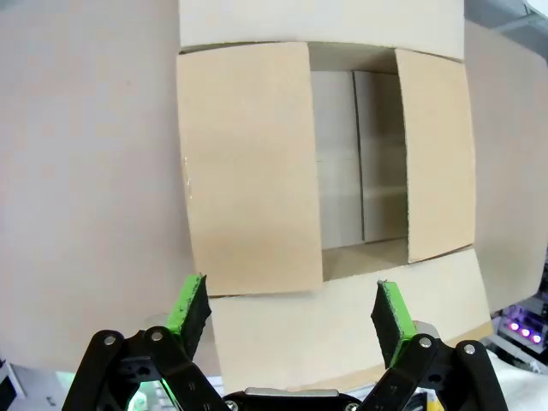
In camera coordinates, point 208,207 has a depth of 0.295 meters.
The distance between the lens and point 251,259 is 0.305 meters.
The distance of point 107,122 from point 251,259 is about 0.257 meters.
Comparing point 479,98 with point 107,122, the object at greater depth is point 479,98.
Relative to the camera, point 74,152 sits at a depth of 0.345 meters.
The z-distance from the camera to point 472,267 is 0.377 meters.
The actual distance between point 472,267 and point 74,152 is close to 0.570 meters.
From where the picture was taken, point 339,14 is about 0.292 meters away.
